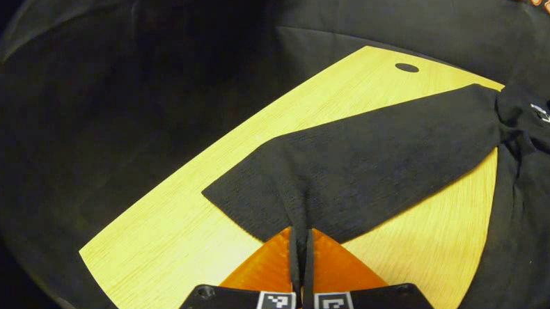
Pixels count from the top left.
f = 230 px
Please compute the straight-line distance between pixel (x=233, y=146) and the yellow wooden table at (x=173, y=239).
~4.6 inches
Pixel (x=340, y=112) and pixel (x=253, y=196): distance?
Somewhere around 6.1 inches.
At what distance from the camera does the yellow wooden table at (x=173, y=239) appear?
It's 5.5 inches away.
How far is pixel (x=173, y=199) from where the picture was taken?
I'd estimate 6.7 inches.
Depth to pixel (x=253, y=196), please.
About 6.6 inches.
what's the real distance pixel (x=393, y=161) to pixel (x=173, y=199)
Straight line: 7.7 inches.
What's the distance from my viewpoint to pixel (x=393, y=161)?
About 7.0 inches from the camera.
